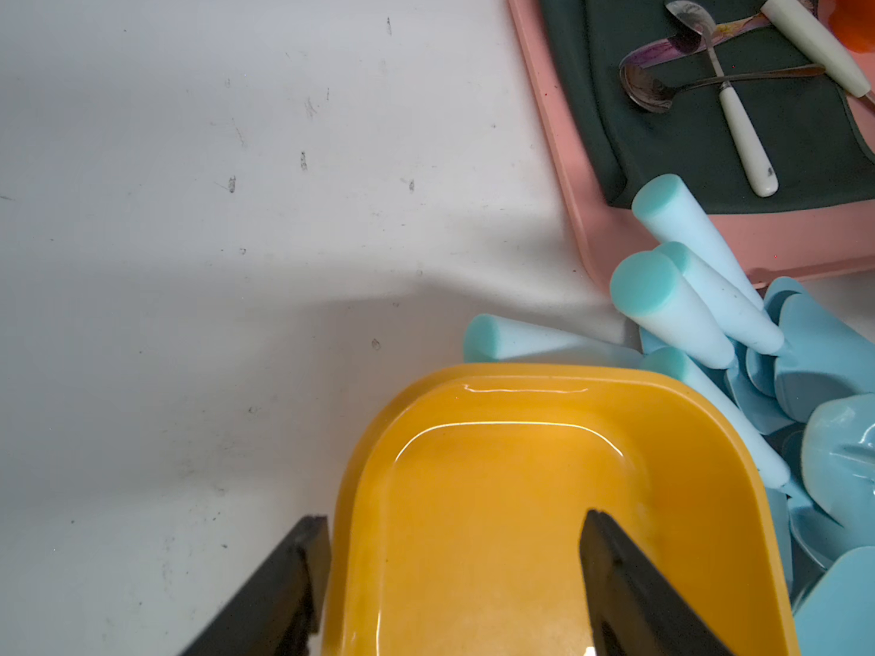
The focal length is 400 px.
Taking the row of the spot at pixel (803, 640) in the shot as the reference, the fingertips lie above it.
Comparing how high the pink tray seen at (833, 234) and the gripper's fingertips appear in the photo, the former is higher.
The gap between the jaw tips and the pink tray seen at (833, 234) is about 35.6 cm.
